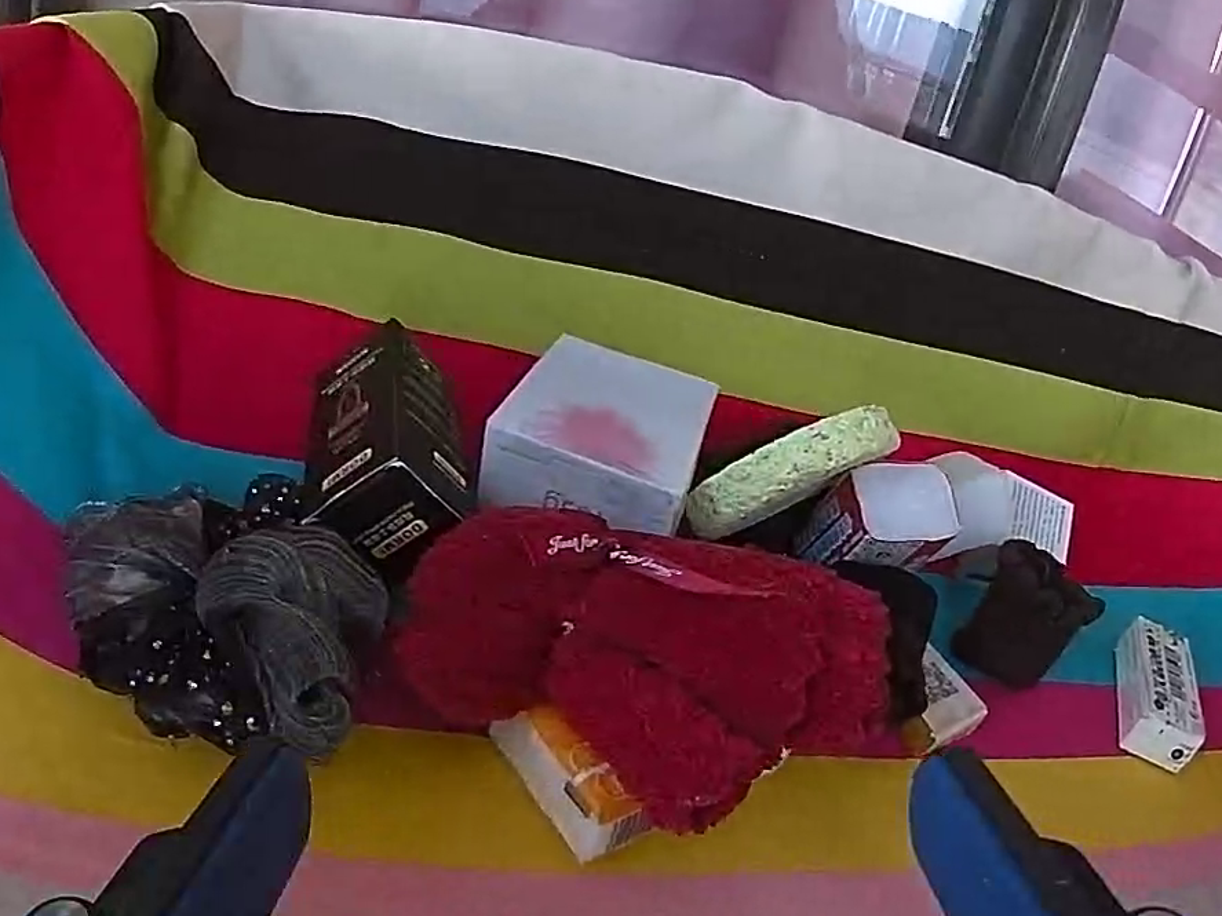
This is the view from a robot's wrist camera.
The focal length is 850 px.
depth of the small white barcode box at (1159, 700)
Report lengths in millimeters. 292 millimeters
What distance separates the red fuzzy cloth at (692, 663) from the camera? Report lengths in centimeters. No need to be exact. 21 centimeters
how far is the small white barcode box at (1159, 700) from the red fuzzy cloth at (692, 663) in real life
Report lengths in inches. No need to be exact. 9 inches
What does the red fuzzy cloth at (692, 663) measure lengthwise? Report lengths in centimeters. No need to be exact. 13 centimeters
